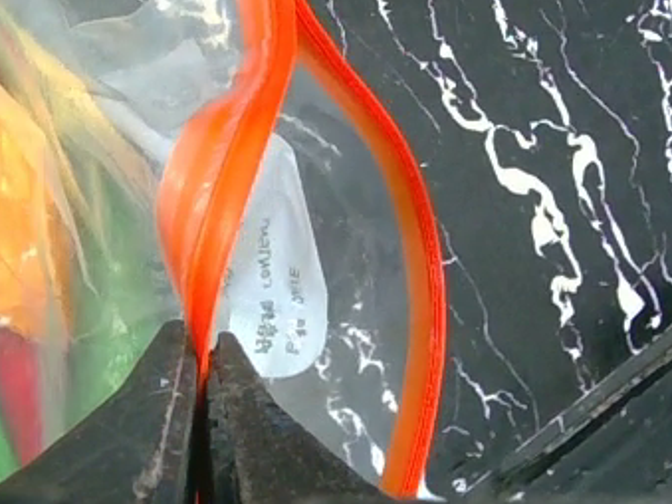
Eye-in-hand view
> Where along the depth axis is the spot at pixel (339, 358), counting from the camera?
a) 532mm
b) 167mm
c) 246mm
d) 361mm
d
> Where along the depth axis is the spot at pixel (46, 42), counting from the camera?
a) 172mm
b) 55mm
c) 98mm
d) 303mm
d
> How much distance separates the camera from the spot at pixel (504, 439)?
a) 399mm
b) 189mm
a
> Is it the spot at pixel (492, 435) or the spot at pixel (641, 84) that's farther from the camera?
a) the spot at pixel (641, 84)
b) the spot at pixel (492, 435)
a
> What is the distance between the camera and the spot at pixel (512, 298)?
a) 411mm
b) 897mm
a
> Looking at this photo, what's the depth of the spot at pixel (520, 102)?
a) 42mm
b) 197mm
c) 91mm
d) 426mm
d
